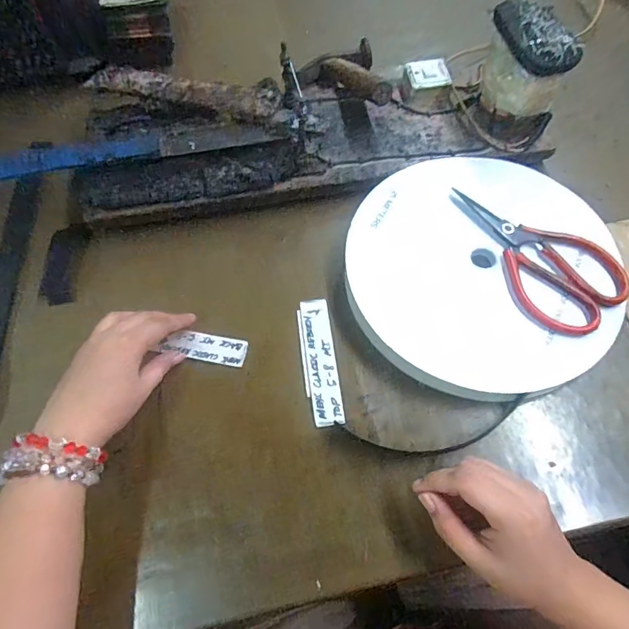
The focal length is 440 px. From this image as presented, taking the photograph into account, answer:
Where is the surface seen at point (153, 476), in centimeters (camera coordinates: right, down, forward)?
(-13.4, 13.4, 36.2)

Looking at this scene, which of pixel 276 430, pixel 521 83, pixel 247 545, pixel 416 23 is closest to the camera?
pixel 247 545

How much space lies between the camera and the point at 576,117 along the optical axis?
20.81 inches

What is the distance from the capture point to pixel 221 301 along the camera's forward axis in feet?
1.414

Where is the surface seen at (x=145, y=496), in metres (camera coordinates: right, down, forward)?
(-0.137, 0.148, 0.356)

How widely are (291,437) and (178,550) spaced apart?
0.120 metres

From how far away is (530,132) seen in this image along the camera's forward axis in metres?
0.461

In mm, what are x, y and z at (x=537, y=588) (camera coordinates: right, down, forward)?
(140, 172, 275)

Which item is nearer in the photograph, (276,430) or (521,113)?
(276,430)

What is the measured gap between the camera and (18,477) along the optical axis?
0.924 ft

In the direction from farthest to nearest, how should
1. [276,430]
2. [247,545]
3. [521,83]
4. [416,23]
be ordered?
1. [416,23]
2. [521,83]
3. [276,430]
4. [247,545]

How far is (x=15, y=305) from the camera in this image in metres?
0.433

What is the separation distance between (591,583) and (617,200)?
0.382m

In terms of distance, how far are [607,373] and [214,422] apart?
13.69 inches

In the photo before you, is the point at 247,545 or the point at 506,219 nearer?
the point at 247,545

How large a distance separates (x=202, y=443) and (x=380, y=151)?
34.6 centimetres

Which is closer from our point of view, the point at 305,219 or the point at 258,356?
the point at 258,356

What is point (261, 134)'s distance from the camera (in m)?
0.439

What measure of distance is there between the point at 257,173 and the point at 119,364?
0.234 m

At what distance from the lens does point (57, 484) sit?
0.285 metres

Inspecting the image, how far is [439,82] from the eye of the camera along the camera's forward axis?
48.8 centimetres

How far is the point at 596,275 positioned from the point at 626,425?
0.134m

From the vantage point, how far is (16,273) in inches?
17.66
